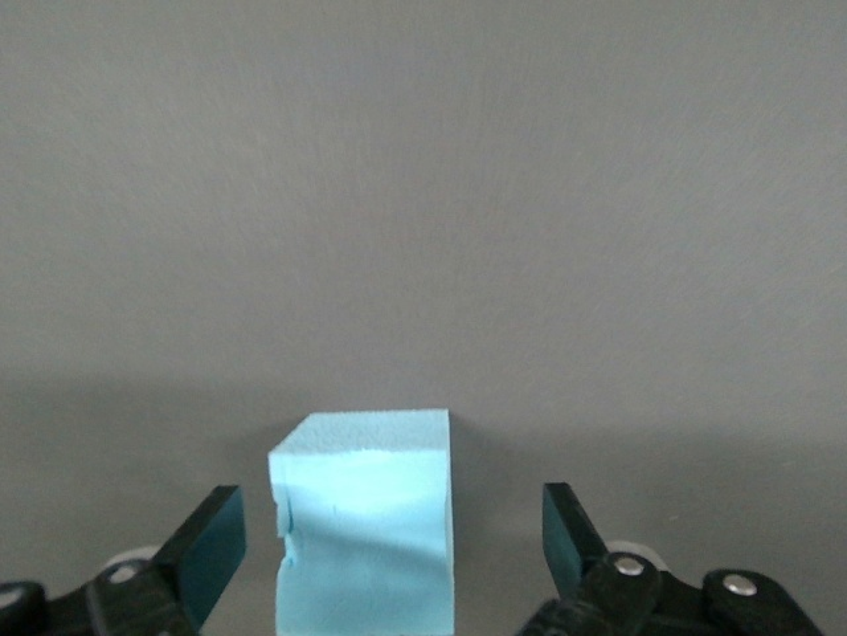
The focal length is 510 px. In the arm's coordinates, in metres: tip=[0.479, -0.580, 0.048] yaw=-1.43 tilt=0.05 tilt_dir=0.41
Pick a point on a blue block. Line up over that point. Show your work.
Blue block: at (364, 517)
Going straight down, the gripper lands at: (395, 517)
Gap right in the picture: about -0.010 m
Gap up in the picture: about 0.001 m
Picture right, in the arm's axes = (cos(yaw), sin(yaw)) = (cos(-1.43), sin(-1.43)) = (0.140, -0.990)
Picture up, in the arm's axes = (-sin(yaw), cos(yaw)) = (0.990, 0.140)
Move = gap right * picture right + gap up * picture up = -0.010 * (0.140, -0.990) + 0.001 * (0.990, 0.140) = (0.000, 0.010) m
New position = tip + move = (0.479, -0.580) + (0.000, 0.010) = (0.479, -0.570) m
Length of the move = sqrt(0.000^2 + 0.010^2) = 0.010 m
Lined up before the move (within 0.02 m)? 0.010 < 0.02, so yes
